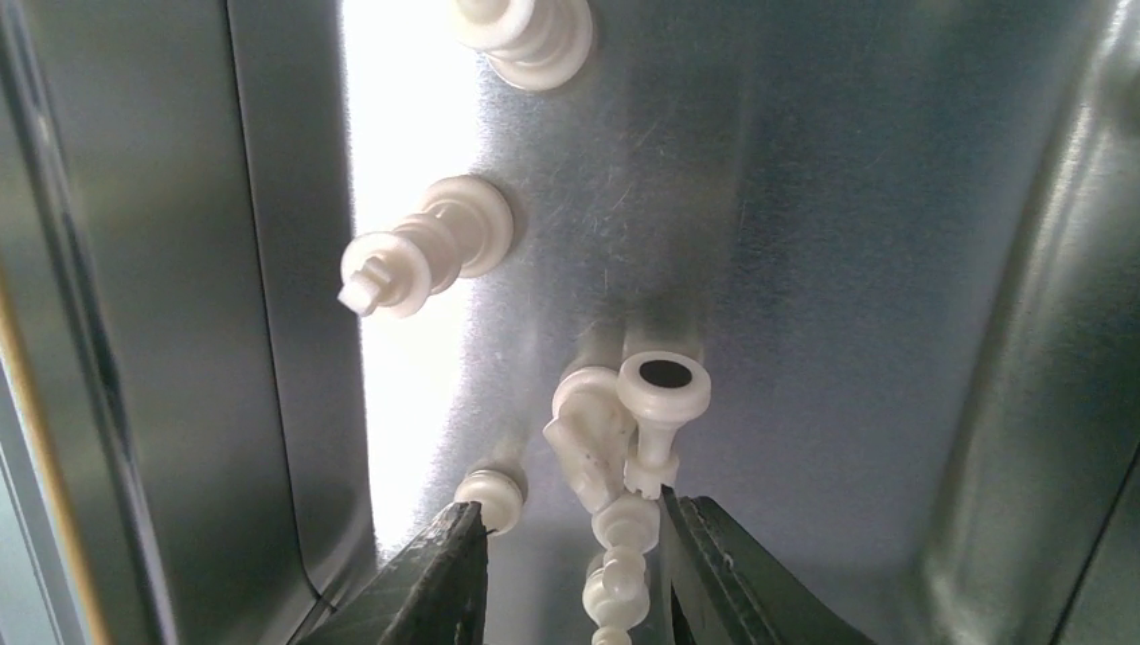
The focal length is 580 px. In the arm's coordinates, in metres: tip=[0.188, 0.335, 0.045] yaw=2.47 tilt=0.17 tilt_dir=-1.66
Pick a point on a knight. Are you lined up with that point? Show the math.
Knight: pixel (585, 437)
Spot straight below the gripper: (586, 516)
Offset right in the picture ≈ 0.000 m
Offset up in the picture ≈ 0.011 m
Picture right, in the arm's axes = (cos(yaw), sin(yaw)) = (cos(2.47), sin(2.47)) = (-0.783, 0.622)
Picture up, in the arm's axes = (-sin(yaw), cos(yaw)) = (-0.622, -0.783)
Move = offset right × picture right + offset up × picture up = 0.000 × (-0.783, 0.622) + 0.011 × (-0.622, -0.783) = (-0.007, -0.009) m
New position = tip + move = (0.188, 0.335) + (-0.007, -0.009) = (0.181, 0.326) m
Distance to move = √((-0.007)² + (-0.009)²) = 0.011 m
Lined up (within 0.02 m)? 0.011 < 0.02, so yes
